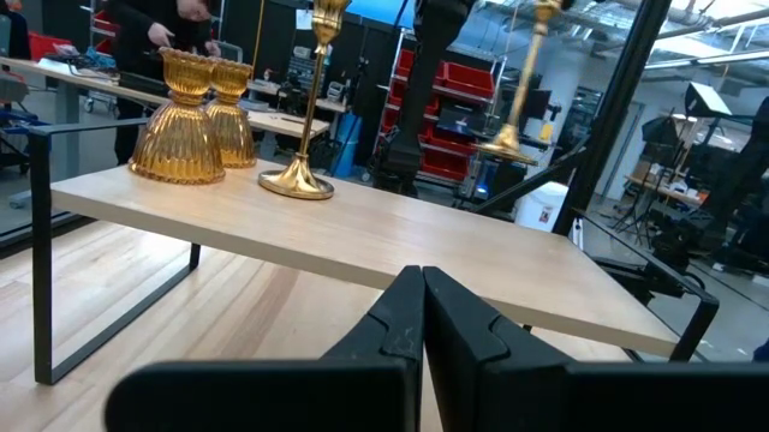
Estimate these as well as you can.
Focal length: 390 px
Suppose a robot drags the gold holder at (231, 76) a little to the left. Relative to the image, is that toward the centre or away from the centre?
A. toward the centre
B. away from the centre
B.
The amber-orange bell-shaped holder at (177, 154) would vanish from the frame earliest under a pan in which direction, left or right?
A. left
B. right
B.
After a vertical flip (top swapped with bottom), which half of the image would the amber-orange bell-shaped holder at (177, 154) be in, right or left?
A. left
B. right
A.
